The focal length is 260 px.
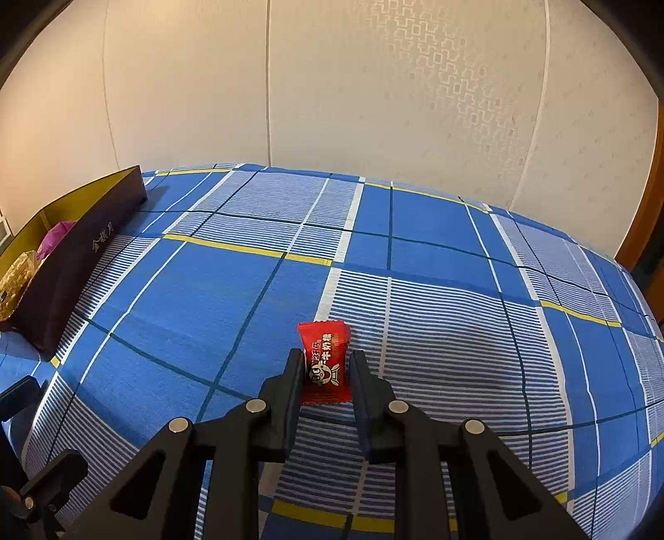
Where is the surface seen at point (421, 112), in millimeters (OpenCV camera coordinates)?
(124, -235, 261)

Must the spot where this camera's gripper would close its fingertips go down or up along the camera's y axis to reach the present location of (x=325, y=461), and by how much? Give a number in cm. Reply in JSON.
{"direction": "down", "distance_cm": 3.7}

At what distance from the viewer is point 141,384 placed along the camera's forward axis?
0.350ft

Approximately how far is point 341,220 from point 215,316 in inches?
5.54

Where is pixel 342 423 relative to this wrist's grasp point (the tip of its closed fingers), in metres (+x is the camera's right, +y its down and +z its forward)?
(0.005, 0.024, -0.024)

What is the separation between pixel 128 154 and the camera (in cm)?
35.5

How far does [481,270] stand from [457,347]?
0.295 feet

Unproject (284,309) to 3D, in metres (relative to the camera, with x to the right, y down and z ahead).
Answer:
(-0.027, 0.012, 0.152)

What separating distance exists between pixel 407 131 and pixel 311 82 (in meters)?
0.15

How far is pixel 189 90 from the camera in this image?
0.885 feet

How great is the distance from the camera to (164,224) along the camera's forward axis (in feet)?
0.73

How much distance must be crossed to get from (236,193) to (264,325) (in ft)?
0.62

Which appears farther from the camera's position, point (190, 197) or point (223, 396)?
point (190, 197)

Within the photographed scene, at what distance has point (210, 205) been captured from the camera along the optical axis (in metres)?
0.24

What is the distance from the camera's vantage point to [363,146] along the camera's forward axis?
1.034 ft

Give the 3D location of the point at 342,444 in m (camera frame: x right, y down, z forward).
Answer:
(0.006, 0.068, 0.098)

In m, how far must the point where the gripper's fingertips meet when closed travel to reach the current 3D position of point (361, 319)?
0.03

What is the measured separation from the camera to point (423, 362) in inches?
5.05

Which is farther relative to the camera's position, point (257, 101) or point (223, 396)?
point (257, 101)

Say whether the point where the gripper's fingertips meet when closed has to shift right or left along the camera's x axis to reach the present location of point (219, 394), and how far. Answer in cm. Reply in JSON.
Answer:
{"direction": "left", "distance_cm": 5.5}

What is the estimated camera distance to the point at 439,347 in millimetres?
135

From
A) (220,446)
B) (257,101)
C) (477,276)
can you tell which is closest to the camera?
(220,446)

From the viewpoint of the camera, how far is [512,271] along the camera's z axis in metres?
0.19

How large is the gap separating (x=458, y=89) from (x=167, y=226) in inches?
15.32

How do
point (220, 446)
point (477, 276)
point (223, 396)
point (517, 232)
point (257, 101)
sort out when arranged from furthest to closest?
1. point (257, 101)
2. point (517, 232)
3. point (477, 276)
4. point (223, 396)
5. point (220, 446)

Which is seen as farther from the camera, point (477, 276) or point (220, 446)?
point (477, 276)

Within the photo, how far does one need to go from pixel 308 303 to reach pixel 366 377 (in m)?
0.07
